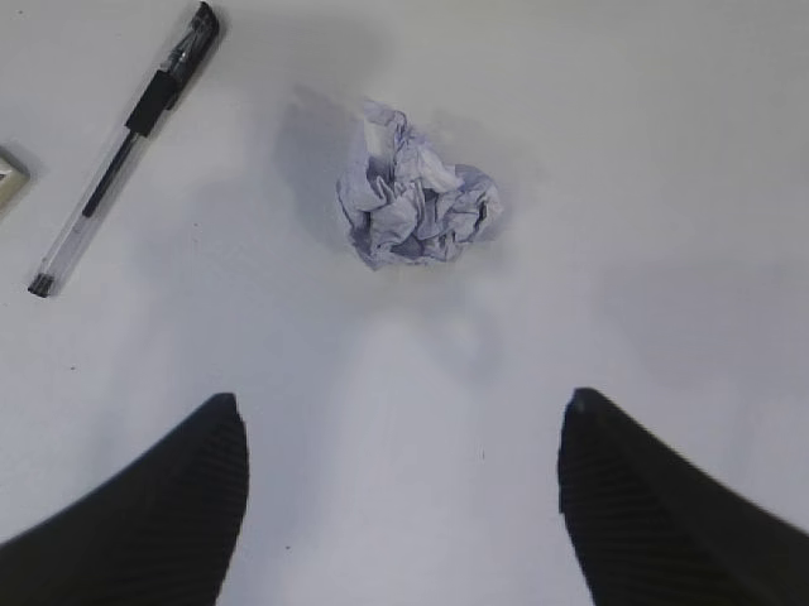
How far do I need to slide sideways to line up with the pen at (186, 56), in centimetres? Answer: 9.3 left
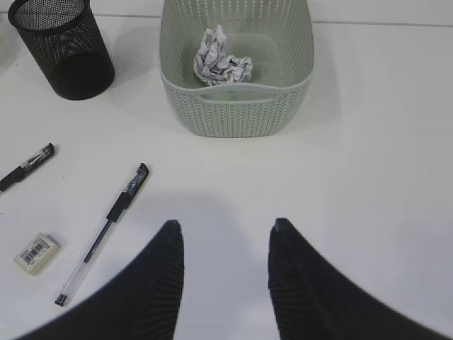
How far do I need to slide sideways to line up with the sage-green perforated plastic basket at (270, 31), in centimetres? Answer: 7.0 right
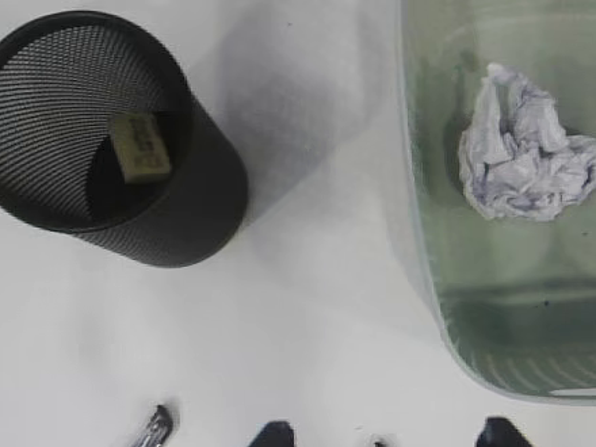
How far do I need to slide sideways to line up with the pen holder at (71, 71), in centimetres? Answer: 12.3 left
